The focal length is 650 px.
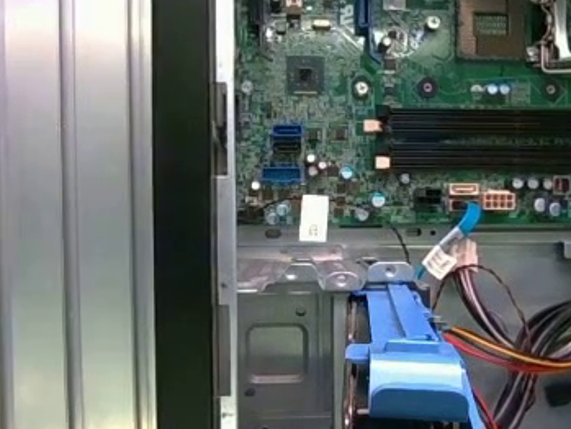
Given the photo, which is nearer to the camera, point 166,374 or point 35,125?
point 166,374

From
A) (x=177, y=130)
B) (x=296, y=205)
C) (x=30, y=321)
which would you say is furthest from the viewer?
(x=30, y=321)

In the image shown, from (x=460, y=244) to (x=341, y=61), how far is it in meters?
0.129

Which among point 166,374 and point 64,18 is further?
point 64,18

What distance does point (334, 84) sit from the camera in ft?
1.246

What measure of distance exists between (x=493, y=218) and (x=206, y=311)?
0.717 ft

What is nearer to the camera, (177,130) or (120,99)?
(177,130)

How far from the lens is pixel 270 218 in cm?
37.7

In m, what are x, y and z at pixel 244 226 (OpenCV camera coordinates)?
(-0.023, 0.007, 0.384)

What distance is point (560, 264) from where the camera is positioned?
15.30 inches

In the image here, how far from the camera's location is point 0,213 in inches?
15.88

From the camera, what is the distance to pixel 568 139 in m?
0.375

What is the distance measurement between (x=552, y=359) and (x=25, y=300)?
0.304 metres

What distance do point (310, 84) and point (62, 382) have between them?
9.11 inches

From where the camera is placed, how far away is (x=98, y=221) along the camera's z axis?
1.319 feet

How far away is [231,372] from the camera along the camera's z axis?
0.746 feet

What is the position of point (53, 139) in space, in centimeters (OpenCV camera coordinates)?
(-13.7, -4.4, 40.3)

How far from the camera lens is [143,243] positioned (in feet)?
1.317

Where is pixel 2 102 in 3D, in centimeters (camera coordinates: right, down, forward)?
(-16.7, -6.6, 40.3)

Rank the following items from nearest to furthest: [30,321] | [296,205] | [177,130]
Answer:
[177,130]
[296,205]
[30,321]

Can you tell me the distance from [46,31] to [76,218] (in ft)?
0.369

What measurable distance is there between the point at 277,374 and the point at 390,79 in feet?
0.624

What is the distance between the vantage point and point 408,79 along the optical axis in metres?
0.379
